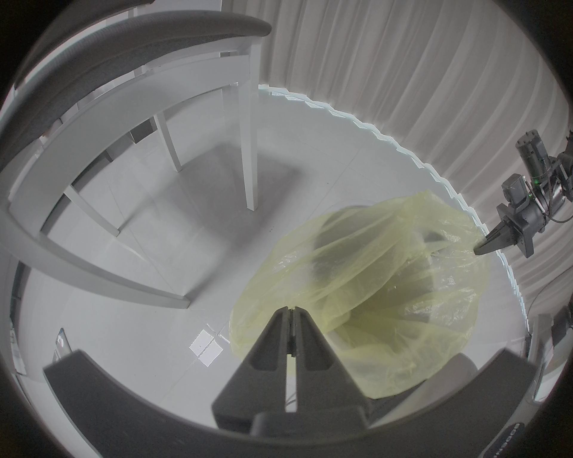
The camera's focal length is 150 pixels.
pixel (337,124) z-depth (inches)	36.3
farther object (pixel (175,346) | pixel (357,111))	pixel (357,111)
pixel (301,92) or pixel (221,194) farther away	pixel (301,92)
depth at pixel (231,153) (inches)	23.5
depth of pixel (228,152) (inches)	23.6
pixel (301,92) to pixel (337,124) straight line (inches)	21.3
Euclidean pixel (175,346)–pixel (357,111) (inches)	63.4
